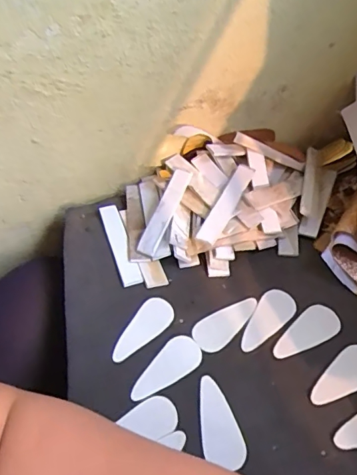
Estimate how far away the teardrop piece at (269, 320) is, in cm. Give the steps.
Opposite edges: (292, 297), (241, 348)
Physical span ≈ 6.7 cm
Apparent span = √((292 − 241)² + (348 − 297)²) = 72 px
Focal length ≈ 450 px
Depth = focal length × physical span / apparent span = 450 × 6.7 / 72 = 41.9 cm
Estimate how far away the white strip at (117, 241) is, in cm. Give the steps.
Opposite edges: (106, 206), (134, 285)
Physical span ≈ 9.0 cm
Apparent span = √((134 − 106)² + (285 − 206)²) = 84 px
Depth = focal length × physical span / apparent span = 450 × 9.0 / 84 = 48.2 cm
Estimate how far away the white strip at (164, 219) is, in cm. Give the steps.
Opposite edges: (184, 170), (144, 254)
Physical span ≈ 10.1 cm
Apparent span = √((184 − 144)² + (254 − 170)²) = 93 px
Depth = focal length × physical span / apparent span = 450 × 10.1 / 93 = 48.9 cm
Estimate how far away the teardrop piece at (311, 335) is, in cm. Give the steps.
Opposite edges: (272, 351), (338, 317)
Physical span ≈ 6.7 cm
Apparent span = √((338 − 272)² + (351 − 317)²) = 74 px
Depth = focal length × physical span / apparent span = 450 × 6.7 / 74 = 40.7 cm
